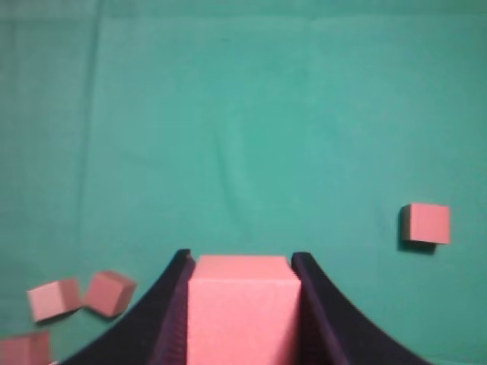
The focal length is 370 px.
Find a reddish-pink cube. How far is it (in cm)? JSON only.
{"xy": [27, 349], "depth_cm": 34.1}
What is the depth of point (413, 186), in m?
0.335
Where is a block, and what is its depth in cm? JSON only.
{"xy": [110, 290], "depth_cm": 33.9}
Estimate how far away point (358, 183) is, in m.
0.343
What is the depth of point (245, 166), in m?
0.364
